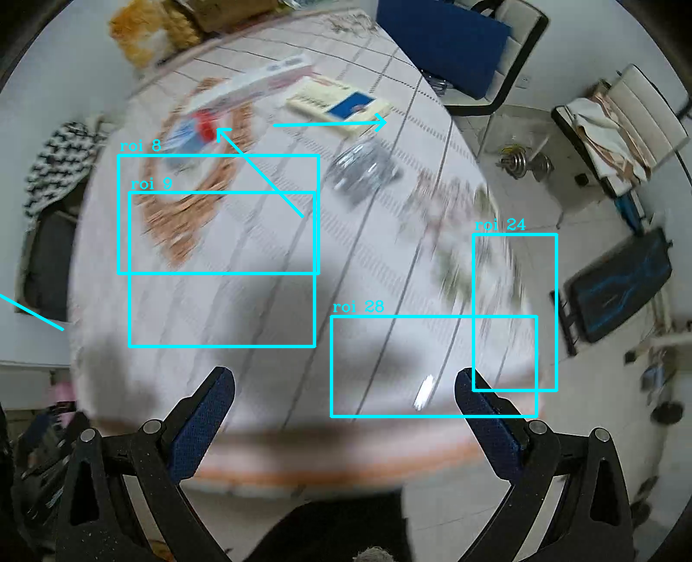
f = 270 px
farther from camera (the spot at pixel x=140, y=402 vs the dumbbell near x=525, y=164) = dumbbell near x=525, y=164
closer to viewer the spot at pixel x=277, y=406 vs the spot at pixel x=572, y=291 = spot at pixel x=277, y=406
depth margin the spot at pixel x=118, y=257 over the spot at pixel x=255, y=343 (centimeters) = 4
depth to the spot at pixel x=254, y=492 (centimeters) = 21
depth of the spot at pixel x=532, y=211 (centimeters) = 95
